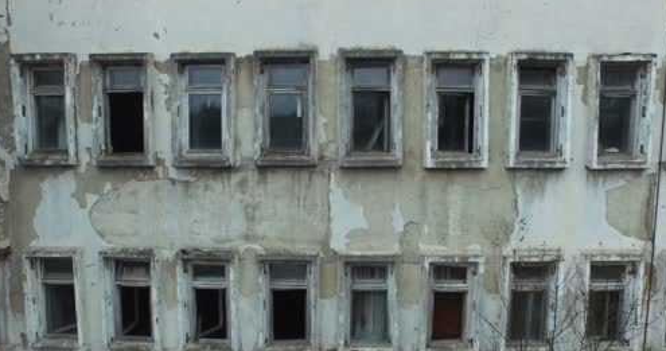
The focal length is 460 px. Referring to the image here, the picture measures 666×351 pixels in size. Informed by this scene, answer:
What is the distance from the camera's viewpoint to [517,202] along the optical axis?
5908 millimetres

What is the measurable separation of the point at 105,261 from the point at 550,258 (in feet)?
19.1

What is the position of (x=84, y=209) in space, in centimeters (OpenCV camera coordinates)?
(-329, 44, 602)

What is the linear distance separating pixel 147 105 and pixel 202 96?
0.70 meters

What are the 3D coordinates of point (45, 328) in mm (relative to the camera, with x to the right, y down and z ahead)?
(-3946, 2101, 6221)

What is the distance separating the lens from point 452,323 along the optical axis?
6.18 m

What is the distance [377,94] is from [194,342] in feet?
13.5

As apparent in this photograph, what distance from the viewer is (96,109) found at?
234 inches

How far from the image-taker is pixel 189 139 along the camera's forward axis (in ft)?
19.9

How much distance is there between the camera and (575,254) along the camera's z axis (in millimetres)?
5958

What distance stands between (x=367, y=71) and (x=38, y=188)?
462cm

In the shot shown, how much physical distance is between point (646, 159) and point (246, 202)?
5110 millimetres

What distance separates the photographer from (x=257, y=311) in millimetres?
6045

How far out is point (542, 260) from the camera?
19.4ft

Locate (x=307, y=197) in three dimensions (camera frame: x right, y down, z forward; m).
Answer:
(-0.33, 0.28, 5.93)

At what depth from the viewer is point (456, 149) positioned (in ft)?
19.8

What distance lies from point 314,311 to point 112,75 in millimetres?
4108

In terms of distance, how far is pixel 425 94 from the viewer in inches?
229
